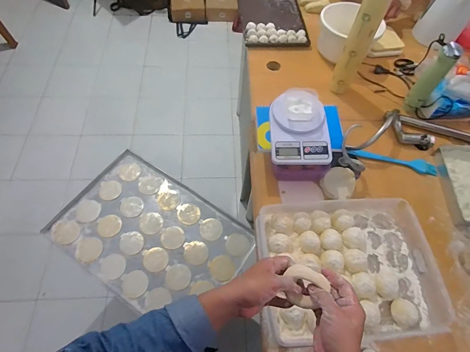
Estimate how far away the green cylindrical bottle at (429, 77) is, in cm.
84.0
